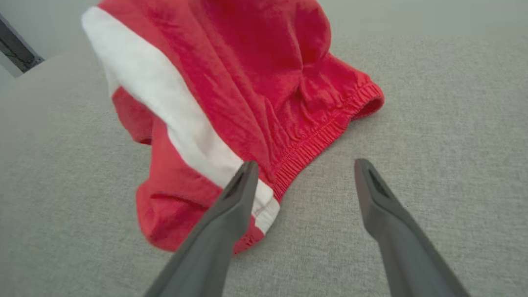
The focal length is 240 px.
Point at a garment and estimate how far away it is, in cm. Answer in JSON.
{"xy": [233, 90], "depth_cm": 13.4}
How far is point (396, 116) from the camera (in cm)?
20.6
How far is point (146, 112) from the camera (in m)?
0.136
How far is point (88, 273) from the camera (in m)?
0.161
